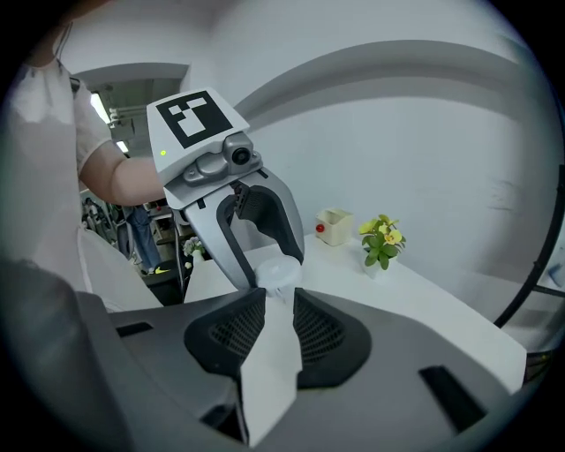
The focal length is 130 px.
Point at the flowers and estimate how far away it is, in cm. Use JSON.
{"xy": [381, 239], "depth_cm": 25.7}
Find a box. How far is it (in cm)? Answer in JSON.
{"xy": [333, 225], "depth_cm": 43.8}
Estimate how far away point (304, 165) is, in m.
0.706
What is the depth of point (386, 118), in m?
0.379
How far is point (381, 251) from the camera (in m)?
0.255
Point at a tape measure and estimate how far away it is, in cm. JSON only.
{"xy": [279, 272], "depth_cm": 12.7}
